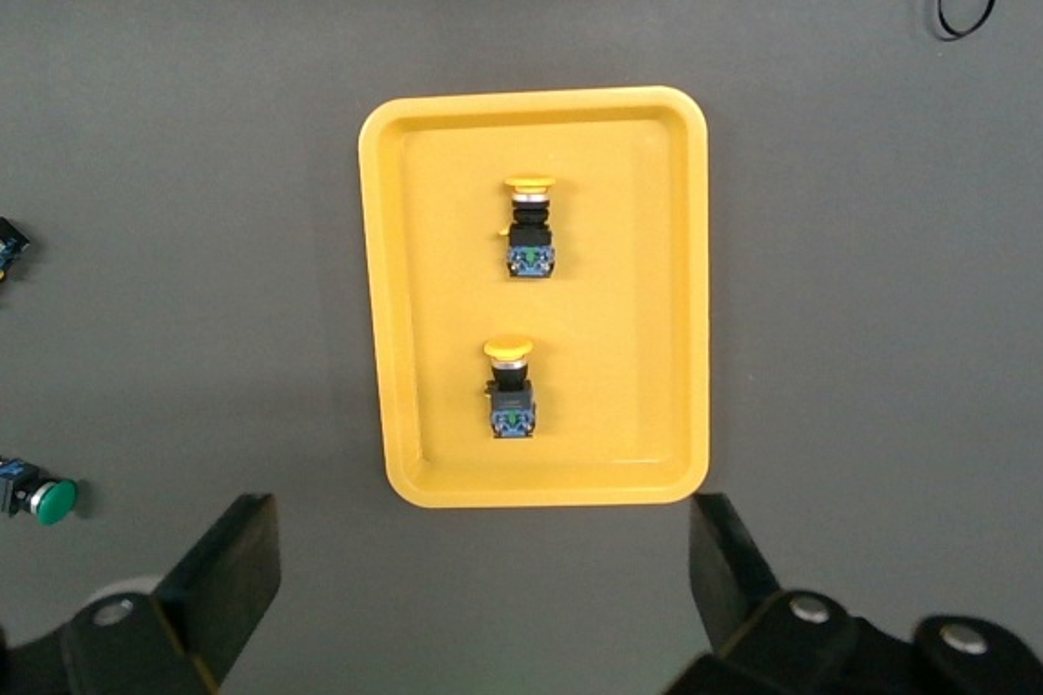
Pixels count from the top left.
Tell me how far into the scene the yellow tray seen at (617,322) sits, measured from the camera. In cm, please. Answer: 58.1 centimetres or so.
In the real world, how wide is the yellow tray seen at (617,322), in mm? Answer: Around 264 millimetres, I'd say.
